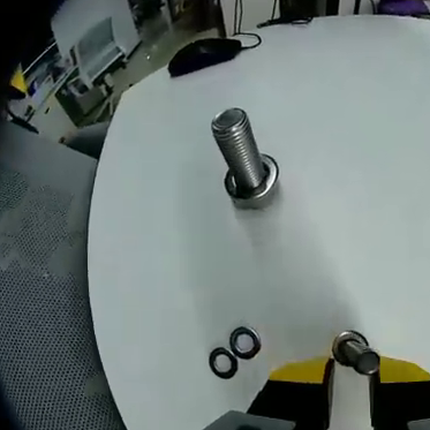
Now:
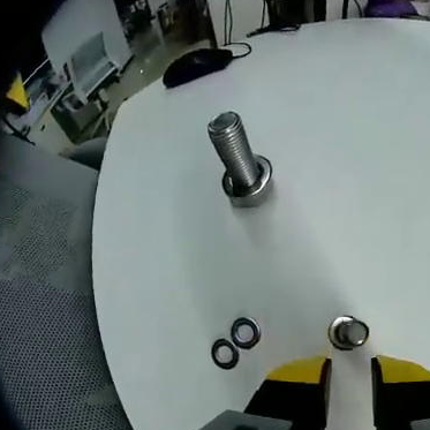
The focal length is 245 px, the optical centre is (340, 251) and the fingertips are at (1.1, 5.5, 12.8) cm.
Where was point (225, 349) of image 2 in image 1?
[224, 358]
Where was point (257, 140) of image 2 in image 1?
[263, 135]
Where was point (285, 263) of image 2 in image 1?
[288, 268]
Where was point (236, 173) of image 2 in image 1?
[241, 174]
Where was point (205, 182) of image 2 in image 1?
[207, 180]
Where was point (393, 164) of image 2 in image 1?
[404, 168]
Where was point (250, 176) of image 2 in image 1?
[255, 178]
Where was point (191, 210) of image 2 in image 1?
[192, 209]
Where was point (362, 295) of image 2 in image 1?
[366, 301]
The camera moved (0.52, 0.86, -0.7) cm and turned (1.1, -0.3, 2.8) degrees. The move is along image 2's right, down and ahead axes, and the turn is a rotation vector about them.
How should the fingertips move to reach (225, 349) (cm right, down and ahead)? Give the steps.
Match in image 1: (224, 358)
Lens distortion: too large to triangulate
Depth ≈ 12.9 cm
Right of the camera ≈ -7.0 cm
Down from the camera ≈ 6.0 cm
Offset = (right, down, depth) - fingertips = (-7.0, 6.0, 12.9) - (1.1, 5.5, 12.8) = (-8.1, 0.5, 0.1) cm
Would the fingertips close on that exact spot? no
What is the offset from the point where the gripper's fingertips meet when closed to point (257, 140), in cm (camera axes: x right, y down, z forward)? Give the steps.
Match in image 1: (263, 135)
Lens distortion: too large to triangulate
Depth ≈ 18.6 cm
Right of the camera ≈ -7.1 cm
Down from the camera ≈ -9.6 cm
Offset = (right, down, depth) - fingertips = (-7.1, -9.6, 18.6) - (1.1, 5.5, 12.8) = (-8.2, -15.1, 5.8) cm
Would the fingertips close on that exact spot? no
